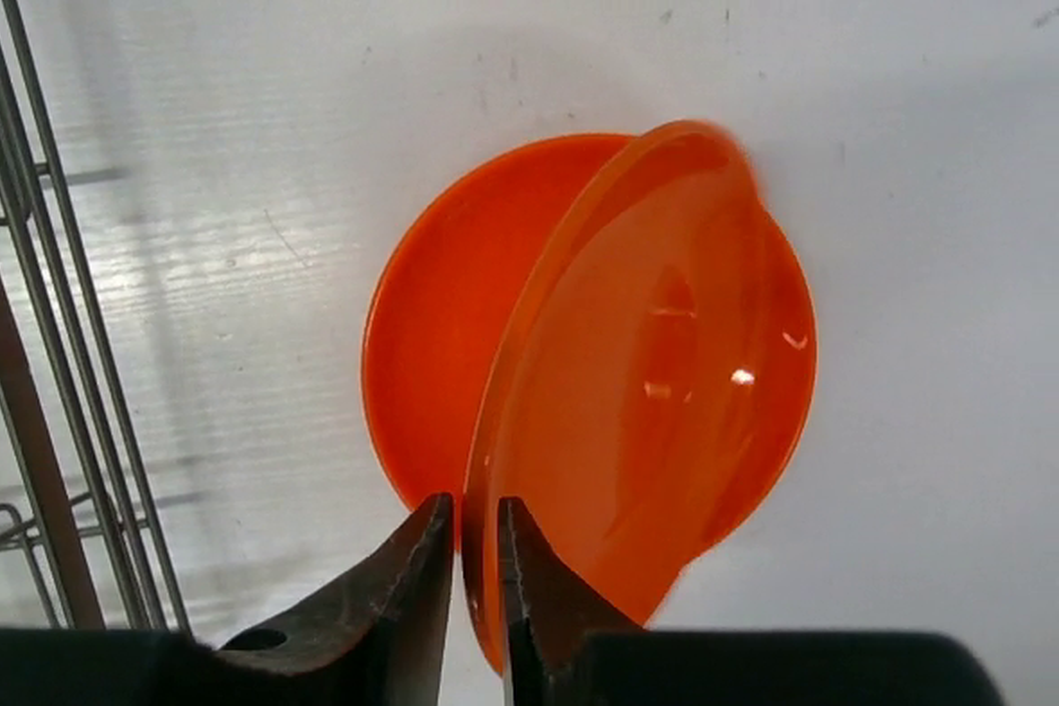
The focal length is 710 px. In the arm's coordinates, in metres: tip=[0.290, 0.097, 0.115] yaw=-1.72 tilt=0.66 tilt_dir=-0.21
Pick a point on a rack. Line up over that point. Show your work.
Rack: at (24, 176)
Going straight down, the gripper lands at: (472, 513)
Gap right in the picture: about -0.137 m
Gap up in the picture: about 0.078 m
Picture right, in the arm's axes = (cos(yaw), sin(yaw)) = (cos(-1.72), sin(-1.72)) = (-0.149, -0.989)
Picture up, in the arm's axes = (-sin(yaw), cos(yaw)) = (0.989, -0.149)
Move = gap right * picture right + gap up * picture up = -0.137 * (-0.149, -0.989) + 0.078 * (0.989, -0.149) = (0.098, 0.124) m
New position = tip + move = (0.290, 0.097) + (0.098, 0.124) = (0.388, 0.221) m
Distance to move = sqrt(0.098^2 + 0.124^2) = 0.158 m
Already lined up (within 0.02 m)? 0.158 >= 0.02, so no
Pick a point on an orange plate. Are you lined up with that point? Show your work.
Orange plate: at (458, 270)
Going straight down, the gripper lands at: (472, 513)
Gap right in the picture: about -0.004 m
Gap up in the picture: about 0.050 m
Picture right, in the arm's axes = (cos(yaw), sin(yaw)) = (cos(-1.72), sin(-1.72)) = (-0.149, -0.989)
Picture up, in the arm's axes = (-sin(yaw), cos(yaw)) = (0.989, -0.149)
Move = gap right * picture right + gap up * picture up = -0.004 * (-0.149, -0.989) + 0.050 * (0.989, -0.149) = (0.050, -0.003) m
New position = tip + move = (0.290, 0.097) + (0.050, -0.003) = (0.340, 0.094) m
Distance to move = sqrt(0.050^2 + (-0.003)^2) = 0.050 m
Lined up (within 0.02 m)? 0.050 >= 0.02, so no
